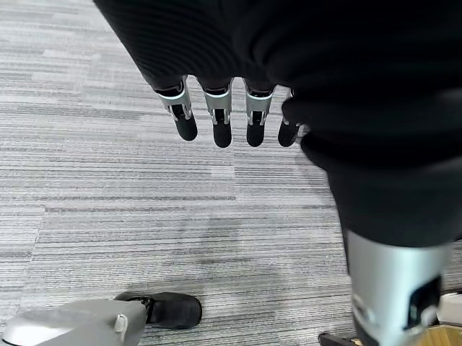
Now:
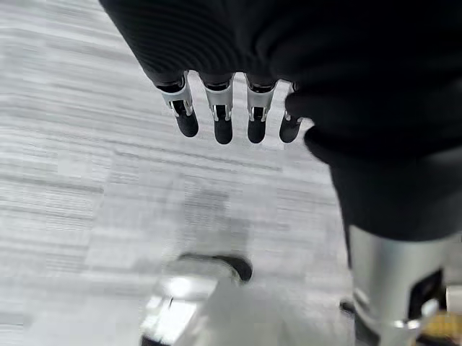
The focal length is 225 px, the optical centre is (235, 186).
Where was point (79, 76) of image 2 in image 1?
[32, 122]
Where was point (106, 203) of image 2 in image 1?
[61, 252]
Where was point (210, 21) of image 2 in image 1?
on the gripper
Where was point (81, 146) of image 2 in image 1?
[33, 193]
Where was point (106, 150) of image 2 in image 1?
[61, 194]
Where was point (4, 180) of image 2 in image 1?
out of view
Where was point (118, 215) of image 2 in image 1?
[75, 265]
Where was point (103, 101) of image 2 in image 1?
[58, 144]
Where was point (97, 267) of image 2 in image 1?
hidden
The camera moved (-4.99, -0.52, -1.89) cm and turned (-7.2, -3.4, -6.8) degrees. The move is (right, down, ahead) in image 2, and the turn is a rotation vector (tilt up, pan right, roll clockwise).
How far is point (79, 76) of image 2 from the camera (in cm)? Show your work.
In image 1: (32, 122)
Lens distortion: small
With the camera's turn undone = (32, 122) rotated by (7.2, 3.4, 6.8) degrees = (56, 71)
Parallax in x = 56 - 79 = -23 px
Pixels from centre = 56 - 235 = -179 px
Depth = (focal length × move right - pixels from centre × move ahead) / parallax = (225 × (-4.99) - (-179) × (-1.89)) / (-23) = (-1122.75 - 338.31) / (-23) = -1461.06 / (-23) = 63.5 cm
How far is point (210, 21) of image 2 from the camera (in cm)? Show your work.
In image 1: it moves with the camera, so can't triangulate
Depth ≈ 6.5 cm
